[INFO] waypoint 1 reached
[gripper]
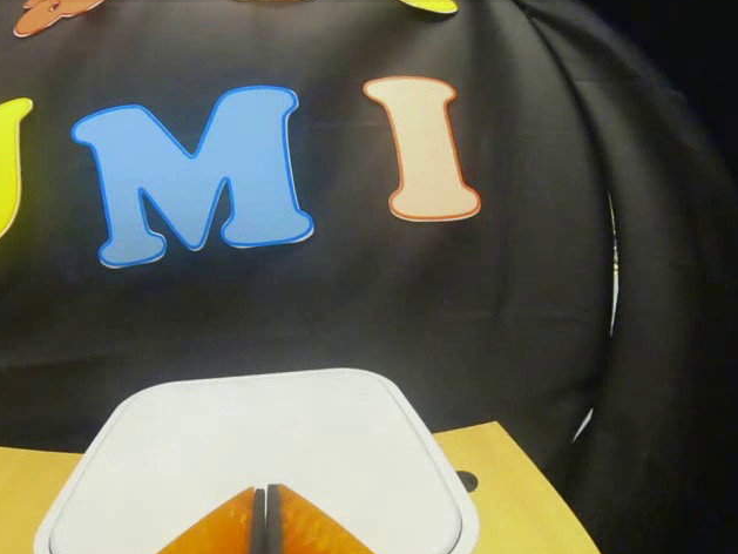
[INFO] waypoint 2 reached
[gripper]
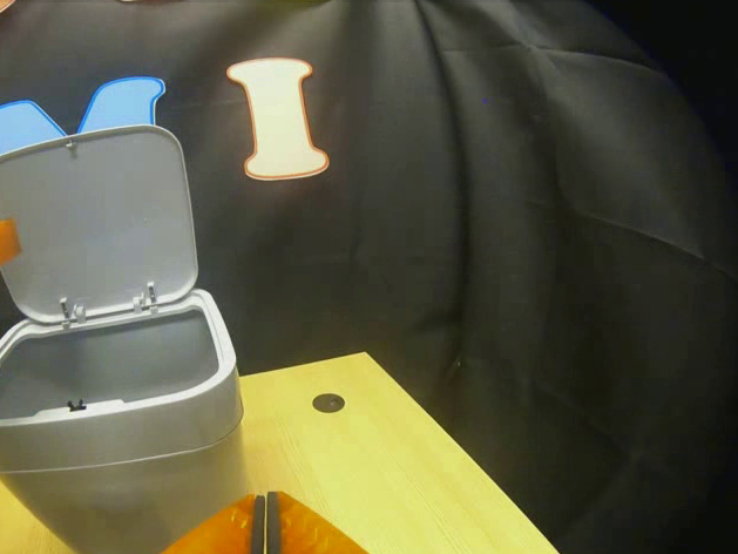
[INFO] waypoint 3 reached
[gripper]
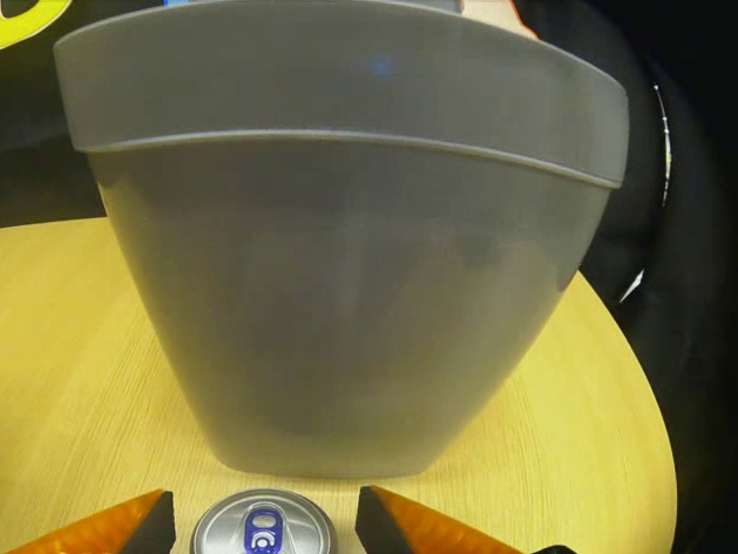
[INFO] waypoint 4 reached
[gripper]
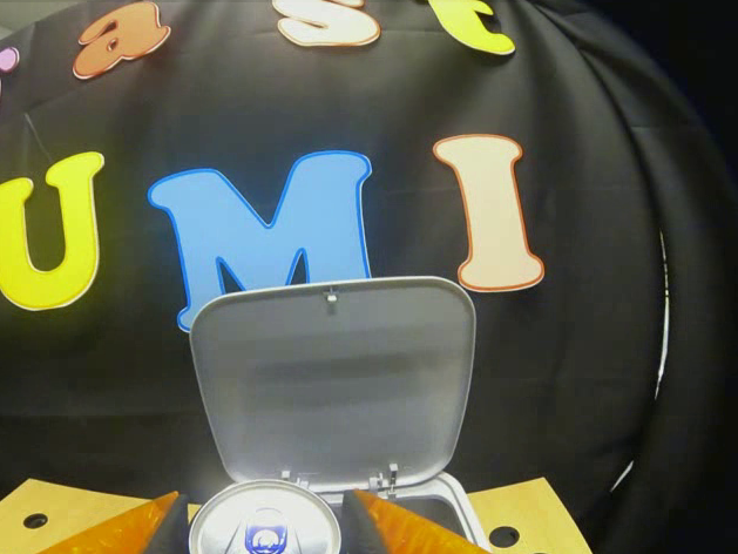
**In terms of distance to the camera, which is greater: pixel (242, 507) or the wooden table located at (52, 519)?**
The wooden table located at (52, 519) is farther.

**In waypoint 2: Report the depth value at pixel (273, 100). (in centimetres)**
Roughly 62.2 centimeters.

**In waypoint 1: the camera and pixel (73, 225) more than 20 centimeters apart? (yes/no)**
Yes

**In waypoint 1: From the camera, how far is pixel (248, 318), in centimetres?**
Somewhere near 53.6 centimeters.

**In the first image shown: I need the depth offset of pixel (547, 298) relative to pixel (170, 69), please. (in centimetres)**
About 21.0 centimeters.

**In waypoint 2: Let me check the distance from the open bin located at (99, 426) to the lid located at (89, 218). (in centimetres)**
Looks like 21.3 centimeters.

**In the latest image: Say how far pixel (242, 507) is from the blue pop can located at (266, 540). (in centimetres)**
Around 1.7 centimeters, point to point.

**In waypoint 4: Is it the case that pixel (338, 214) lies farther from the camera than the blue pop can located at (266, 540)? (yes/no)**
Yes

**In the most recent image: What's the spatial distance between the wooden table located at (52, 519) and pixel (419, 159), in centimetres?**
Straight line: 93.3 centimeters.

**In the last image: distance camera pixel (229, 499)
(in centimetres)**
Roughly 10.2 centimeters.

